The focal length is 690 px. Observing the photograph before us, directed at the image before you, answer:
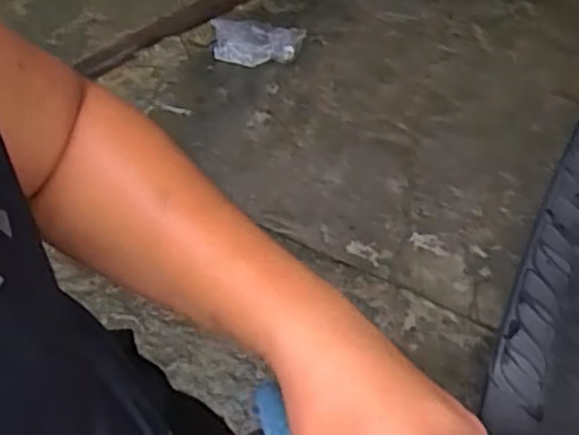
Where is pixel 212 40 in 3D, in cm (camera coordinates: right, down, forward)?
(-20.4, -47.3, 183.6)

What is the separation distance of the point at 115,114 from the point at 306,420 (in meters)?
0.205

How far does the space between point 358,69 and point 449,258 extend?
58.4 centimetres

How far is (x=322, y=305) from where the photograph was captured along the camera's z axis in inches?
13.27

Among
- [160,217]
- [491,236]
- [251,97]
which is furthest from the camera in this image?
[251,97]

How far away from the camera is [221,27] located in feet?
5.993

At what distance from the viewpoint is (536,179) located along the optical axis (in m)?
1.562

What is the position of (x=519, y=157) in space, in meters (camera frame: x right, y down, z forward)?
(0.557, -0.144, 1.630)

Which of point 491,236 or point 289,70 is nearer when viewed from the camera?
point 491,236

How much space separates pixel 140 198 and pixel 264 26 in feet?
4.929

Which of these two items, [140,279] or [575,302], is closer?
[140,279]

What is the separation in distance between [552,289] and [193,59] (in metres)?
1.197

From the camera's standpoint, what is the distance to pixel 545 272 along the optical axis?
3.228 ft

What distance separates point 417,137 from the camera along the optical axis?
1.684 metres

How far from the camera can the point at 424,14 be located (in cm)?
182.7

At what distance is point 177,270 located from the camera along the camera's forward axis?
1.232ft

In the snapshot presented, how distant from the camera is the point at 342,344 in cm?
32.2

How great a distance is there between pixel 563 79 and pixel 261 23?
2.621ft

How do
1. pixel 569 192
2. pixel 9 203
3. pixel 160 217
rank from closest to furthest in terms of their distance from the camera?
pixel 9 203, pixel 160 217, pixel 569 192

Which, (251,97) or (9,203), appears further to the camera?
(251,97)

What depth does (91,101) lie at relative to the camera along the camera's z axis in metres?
0.405

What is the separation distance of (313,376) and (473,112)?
154.0cm

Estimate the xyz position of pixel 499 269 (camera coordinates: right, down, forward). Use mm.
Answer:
(468, 116, 1520)
